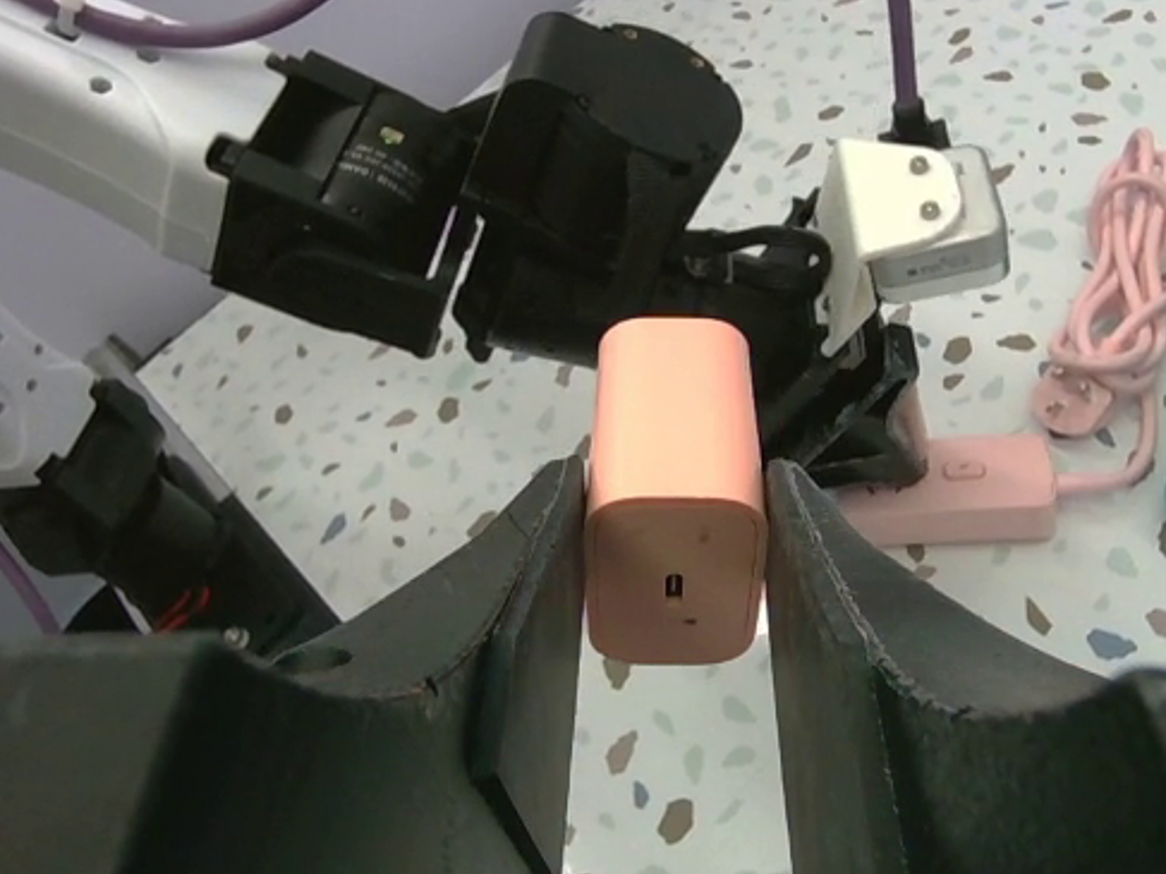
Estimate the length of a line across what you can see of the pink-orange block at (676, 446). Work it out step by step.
Real size ≈ 5.7 cm
Endpoints: (676, 319), (676, 664)
Size in pixels = 664 - 319 = 345 px
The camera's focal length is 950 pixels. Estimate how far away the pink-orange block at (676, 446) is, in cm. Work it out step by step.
Distance from the camera = focal length × real size / size in pixels = 950 × 5.7 / 345 = 15.7 cm
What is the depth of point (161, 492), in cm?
52.5
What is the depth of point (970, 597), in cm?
42.2
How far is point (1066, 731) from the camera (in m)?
0.03
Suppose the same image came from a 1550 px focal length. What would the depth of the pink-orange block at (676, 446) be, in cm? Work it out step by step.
Distance from the camera = focal length × real size / size in pixels = 1550 × 5.7 / 345 = 25.6 cm
